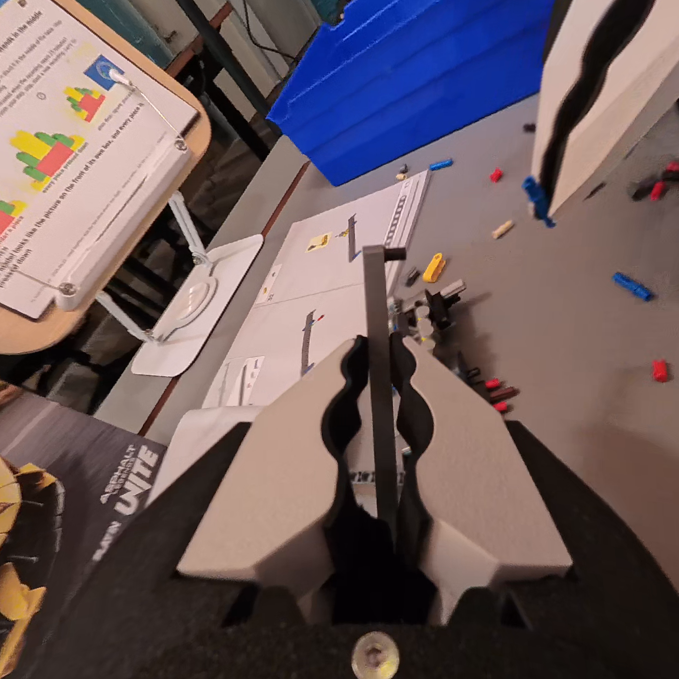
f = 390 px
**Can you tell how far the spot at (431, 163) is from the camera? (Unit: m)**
0.406 m

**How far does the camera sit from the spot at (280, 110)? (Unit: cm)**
47.6 cm

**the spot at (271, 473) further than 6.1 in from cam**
No

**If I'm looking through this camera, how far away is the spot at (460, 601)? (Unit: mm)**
52 mm

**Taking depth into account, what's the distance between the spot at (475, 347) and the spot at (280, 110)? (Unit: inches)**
14.8 in

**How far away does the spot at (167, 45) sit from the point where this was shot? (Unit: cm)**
421.5 cm

